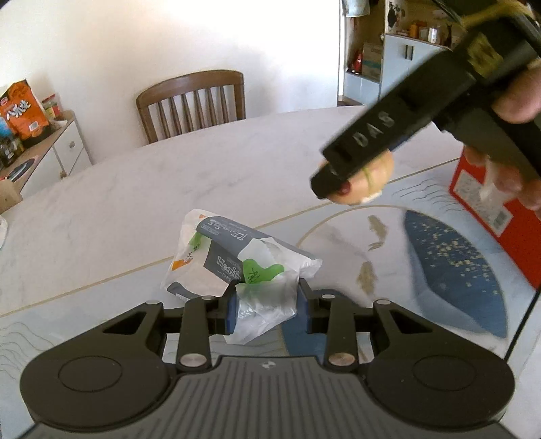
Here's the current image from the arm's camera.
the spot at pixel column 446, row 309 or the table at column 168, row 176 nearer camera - the spot at pixel column 446, row 309
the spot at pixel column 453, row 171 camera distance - 34.5 centimeters
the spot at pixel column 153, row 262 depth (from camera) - 24.1 centimeters
